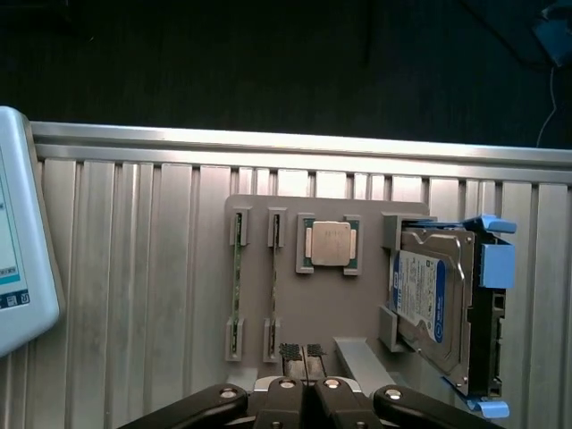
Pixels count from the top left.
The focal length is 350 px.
Q: Point to the hard drive, then give the depth in centimeters.
A: 427,299, 26.7 cm
Q: Point to the ribbed metal desk.
A: 134,296
Q: Is a grey holder plate in the frame? Reply YES or NO.
A: YES
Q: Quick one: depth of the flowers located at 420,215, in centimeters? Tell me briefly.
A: I can't tell, because I don't see any flowers.
Q: Tell me how far into the scene the processor chip sits, measured from the camera. (Unit: centimeters) Tell me briefly.
A: The processor chip is at a depth of 34.4 cm.
